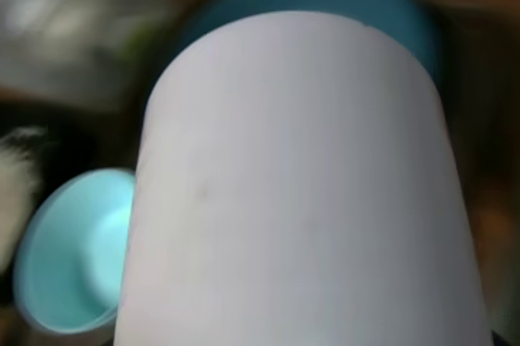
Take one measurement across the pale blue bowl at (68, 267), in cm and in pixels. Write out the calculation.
Actual span ~ 12.1 cm
Edges: (60, 334), (81, 175)
Span in the image = sqrt((81 - 60)**2 + (334 - 175)**2) = 160 px
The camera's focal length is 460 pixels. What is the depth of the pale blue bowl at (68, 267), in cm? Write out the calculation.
Distance = focal length * actual span / span in the image = 460 * 12.1 / 160 = 34.8 cm
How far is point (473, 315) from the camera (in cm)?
7.6
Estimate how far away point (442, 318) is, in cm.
7.0
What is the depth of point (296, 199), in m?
0.070
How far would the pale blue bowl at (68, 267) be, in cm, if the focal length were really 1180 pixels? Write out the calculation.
Distance = focal length * actual span / span in the image = 1180 * 12.1 / 160 = 89.2 cm
